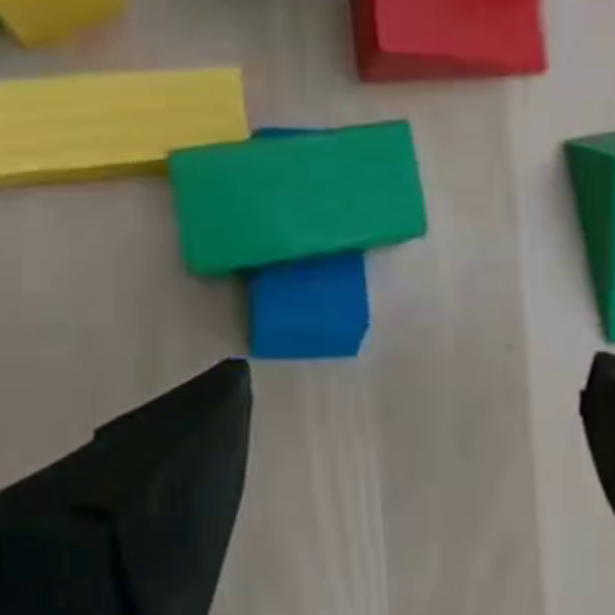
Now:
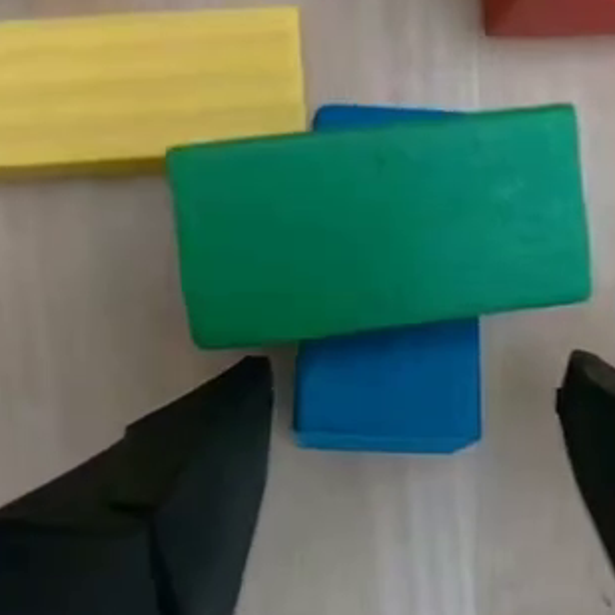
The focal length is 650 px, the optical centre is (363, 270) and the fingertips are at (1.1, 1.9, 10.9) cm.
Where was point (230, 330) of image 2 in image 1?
[211, 260]
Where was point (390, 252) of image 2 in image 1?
[305, 209]
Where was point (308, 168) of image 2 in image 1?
[254, 160]
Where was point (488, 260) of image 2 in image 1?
[362, 213]
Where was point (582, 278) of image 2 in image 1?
[420, 222]
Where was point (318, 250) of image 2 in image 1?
[262, 209]
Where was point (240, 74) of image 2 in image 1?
[204, 108]
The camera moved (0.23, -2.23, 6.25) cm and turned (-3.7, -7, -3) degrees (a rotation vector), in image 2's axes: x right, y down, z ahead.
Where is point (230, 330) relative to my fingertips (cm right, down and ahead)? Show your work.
Same point in image 1: (211, 260)
Lens distortion: small
Corrected for the turn = (211, 260) rotated by (3.7, 7, 3) degrees = (294, 213)
Parallax in y = 213 - 330 = -117 px
Pixels from centre = 213 - 270 = -57 px
Depth = (focal length * move down - pixels from centre * move ahead) / parallax = (650 * (-2.23) - (-57) * 6.25) / (-117) = (-1449.5 - (-356.25)) / (-117) = -1093.25 / (-117) = 9.3 cm
Right of the camera = (x - centre x) * depth / focal length = (230 - 363) * 9.3 / 650 = -1.9 cm
Down from the camera = (y - centre y) * depth / focal length = (330 - 270) * 9.3 / 650 = 0.9 cm
From the fingertips = (right, down, depth) - fingertips = (-1.9, 0.9, 9.3) - (1.1, 1.9, 10.9) = (-3.0, -1.0, -1.6) cm
Between the fingers? maybe
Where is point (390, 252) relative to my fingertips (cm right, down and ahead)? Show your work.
Same point in image 1: (305, 209)
Lens distortion: small
Corrected for the turn = (305, 209) rotated by (3.7, 7, 3) degrees = (389, 166)
Parallax in y = 166 - 252 = -86 px
Pixels from centre = 166 - 270 = -104 px
Depth = (focal length * move down - pixels from centre * move ahead) / parallax = (650 * (-2.23) - (-104) * 6.25) / (-86) = (-1449.5 - (-650)) / (-86) = -799.5 / (-86) = 9.3 cm
Right of the camera = (x - centre x) * depth / focal length = (390 - 363) * 9.3 / 650 = 0.4 cm
Down from the camera = (y - centre y) * depth / focal length = (252 - 270) * 9.3 / 650 = -0.3 cm
From the fingertips = (right, down, depth) - fingertips = (0.4, -0.3, 9.3) - (1.1, 1.9, 10.9) = (-0.7, -2.2, -1.6) cm
Between the fingers? no
